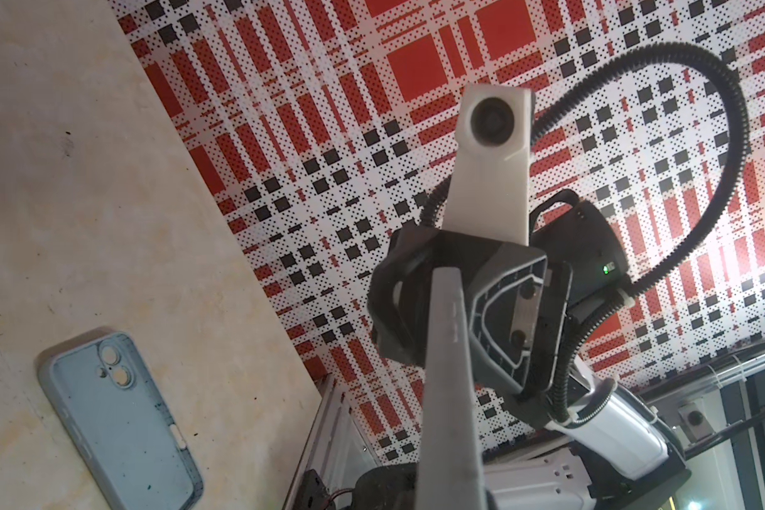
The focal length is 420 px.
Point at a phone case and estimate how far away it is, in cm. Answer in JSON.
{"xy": [97, 383], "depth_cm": 31.5}
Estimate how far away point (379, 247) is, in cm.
69.2
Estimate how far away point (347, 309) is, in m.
0.72
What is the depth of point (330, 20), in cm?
59.8
